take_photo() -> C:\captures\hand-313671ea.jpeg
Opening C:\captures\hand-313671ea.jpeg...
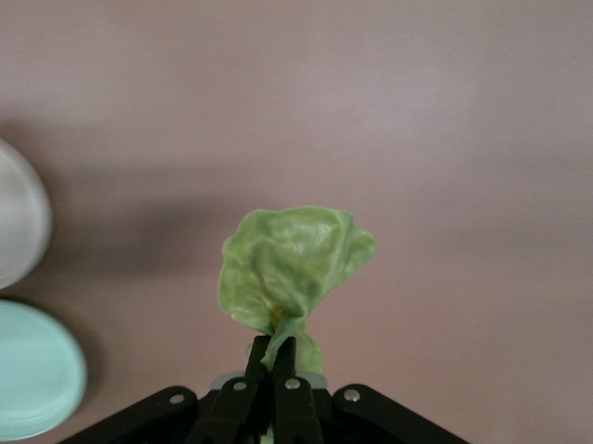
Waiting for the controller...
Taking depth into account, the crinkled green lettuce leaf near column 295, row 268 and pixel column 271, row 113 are 29.0 cm apart.
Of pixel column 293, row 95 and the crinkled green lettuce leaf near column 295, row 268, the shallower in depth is the crinkled green lettuce leaf near column 295, row 268.
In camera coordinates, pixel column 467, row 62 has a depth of 41.3 cm.
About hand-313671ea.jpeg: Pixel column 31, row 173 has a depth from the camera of 40.0 cm.
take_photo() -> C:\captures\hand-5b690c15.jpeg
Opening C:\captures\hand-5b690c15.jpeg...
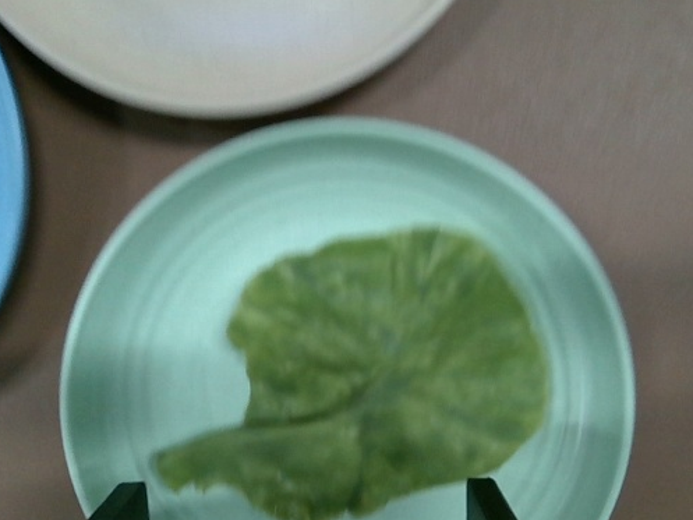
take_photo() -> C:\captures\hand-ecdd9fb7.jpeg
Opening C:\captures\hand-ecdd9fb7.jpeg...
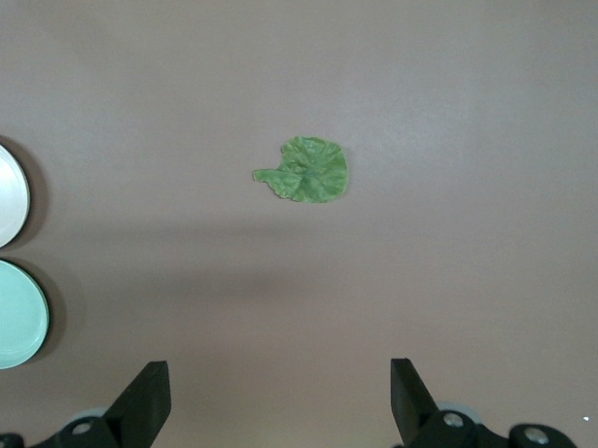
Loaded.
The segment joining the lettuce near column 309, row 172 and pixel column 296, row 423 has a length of 43.7 cm.
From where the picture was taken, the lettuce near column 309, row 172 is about 59.3 cm away.
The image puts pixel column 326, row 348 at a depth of 63.2 cm.
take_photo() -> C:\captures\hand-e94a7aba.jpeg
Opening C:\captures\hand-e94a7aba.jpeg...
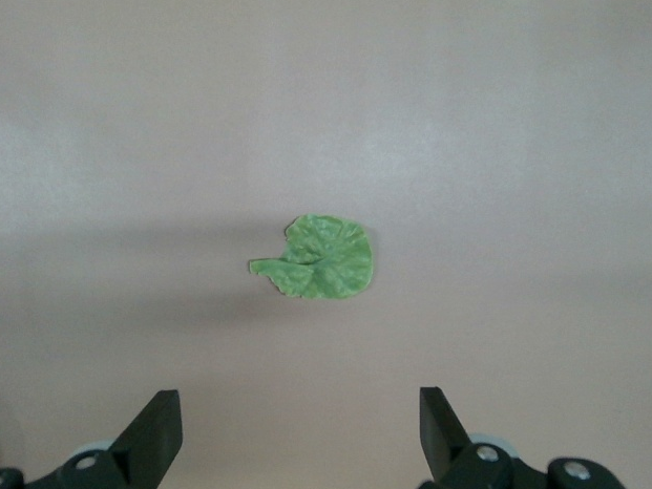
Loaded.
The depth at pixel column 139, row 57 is 45.8 cm.
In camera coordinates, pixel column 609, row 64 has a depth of 47.0 cm.
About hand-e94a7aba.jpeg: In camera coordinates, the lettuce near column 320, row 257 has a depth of 49.0 cm.
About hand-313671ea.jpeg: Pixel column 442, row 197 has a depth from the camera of 45.0 cm.
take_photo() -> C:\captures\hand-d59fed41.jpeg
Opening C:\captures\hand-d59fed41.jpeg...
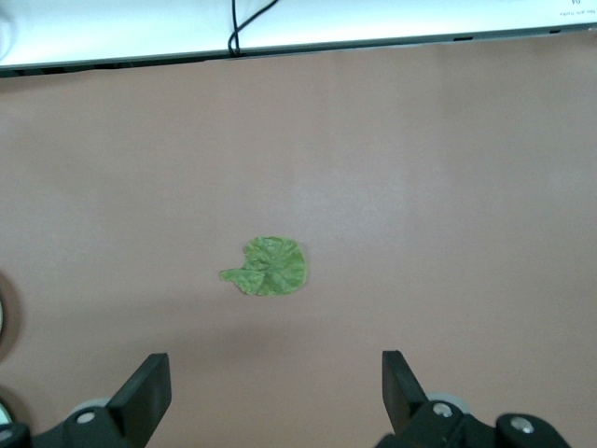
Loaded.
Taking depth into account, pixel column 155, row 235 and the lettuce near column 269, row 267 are 20.5 cm apart.
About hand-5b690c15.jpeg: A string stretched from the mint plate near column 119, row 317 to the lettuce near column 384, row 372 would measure 9.5 cm.
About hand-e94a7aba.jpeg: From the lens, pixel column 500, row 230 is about 49.2 cm away.
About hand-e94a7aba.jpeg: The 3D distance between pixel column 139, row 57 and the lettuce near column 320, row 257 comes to 30.9 cm.
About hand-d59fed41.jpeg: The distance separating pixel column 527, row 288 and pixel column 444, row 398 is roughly 24.1 cm.
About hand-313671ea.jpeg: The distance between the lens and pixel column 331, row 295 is 47.1 cm.
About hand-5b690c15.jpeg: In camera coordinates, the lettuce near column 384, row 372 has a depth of 19.3 cm.
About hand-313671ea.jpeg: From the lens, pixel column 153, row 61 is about 38.8 cm away.
